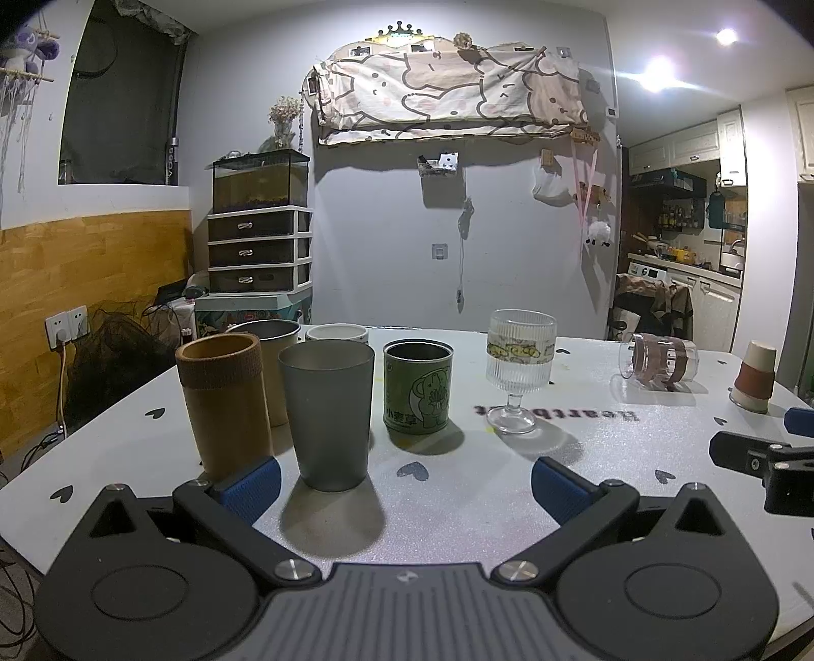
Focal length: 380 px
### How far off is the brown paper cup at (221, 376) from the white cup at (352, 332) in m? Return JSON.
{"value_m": 0.155}

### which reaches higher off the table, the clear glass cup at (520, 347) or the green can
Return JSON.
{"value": "clear glass cup"}

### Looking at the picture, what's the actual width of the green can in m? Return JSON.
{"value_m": 0.065}

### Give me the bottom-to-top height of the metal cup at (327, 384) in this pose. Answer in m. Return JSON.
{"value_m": 0.111}

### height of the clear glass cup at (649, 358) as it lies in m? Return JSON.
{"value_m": 0.067}

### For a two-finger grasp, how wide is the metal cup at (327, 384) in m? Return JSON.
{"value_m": 0.063}

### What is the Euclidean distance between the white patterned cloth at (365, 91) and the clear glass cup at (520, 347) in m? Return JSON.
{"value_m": 1.195}

